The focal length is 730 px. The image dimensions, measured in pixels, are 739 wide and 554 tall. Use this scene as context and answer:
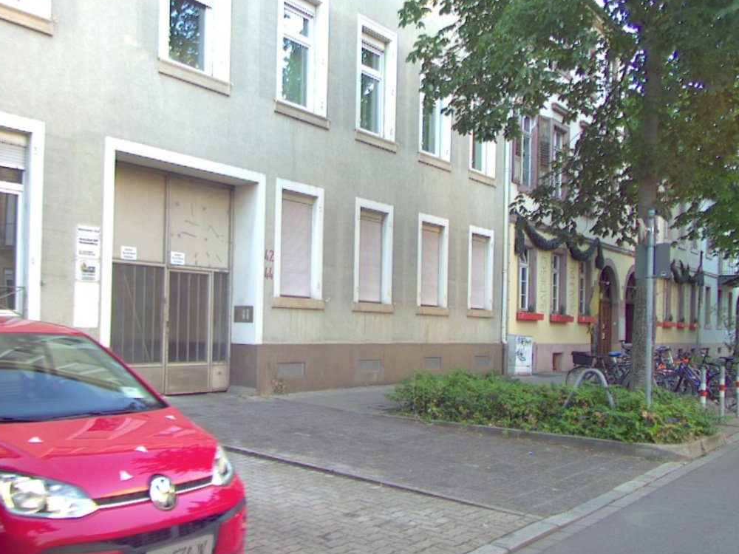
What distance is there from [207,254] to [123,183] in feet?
6.84

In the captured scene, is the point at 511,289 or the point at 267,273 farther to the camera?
the point at 511,289

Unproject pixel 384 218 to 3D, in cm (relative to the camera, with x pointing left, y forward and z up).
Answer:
(-29, 1646, 123)

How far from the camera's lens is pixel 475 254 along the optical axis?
19888 millimetres

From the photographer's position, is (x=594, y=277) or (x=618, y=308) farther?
(x=618, y=308)

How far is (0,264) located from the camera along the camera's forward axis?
9049 mm

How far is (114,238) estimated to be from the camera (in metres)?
11.1

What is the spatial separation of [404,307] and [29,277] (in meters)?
9.25

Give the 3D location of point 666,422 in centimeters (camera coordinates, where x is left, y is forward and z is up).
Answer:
(-356, 963, -173)

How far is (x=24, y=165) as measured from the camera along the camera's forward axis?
368 inches

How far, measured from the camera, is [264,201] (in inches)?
514

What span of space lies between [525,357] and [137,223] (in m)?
13.0

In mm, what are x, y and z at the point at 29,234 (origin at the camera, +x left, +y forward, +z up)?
(4526, 9282, 569)

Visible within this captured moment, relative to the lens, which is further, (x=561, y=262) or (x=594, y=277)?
(x=594, y=277)

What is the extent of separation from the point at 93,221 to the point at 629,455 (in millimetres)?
7555

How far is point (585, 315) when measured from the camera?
85.3ft

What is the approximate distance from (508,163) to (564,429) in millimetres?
12300

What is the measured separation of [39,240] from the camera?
30.7 feet

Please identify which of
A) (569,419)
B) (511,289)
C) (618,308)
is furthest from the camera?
(618,308)

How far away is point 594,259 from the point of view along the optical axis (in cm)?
2716

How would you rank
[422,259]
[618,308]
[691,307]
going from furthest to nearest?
[691,307] > [618,308] > [422,259]

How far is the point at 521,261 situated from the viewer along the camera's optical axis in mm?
22037

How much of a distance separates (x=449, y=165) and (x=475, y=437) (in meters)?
9.91
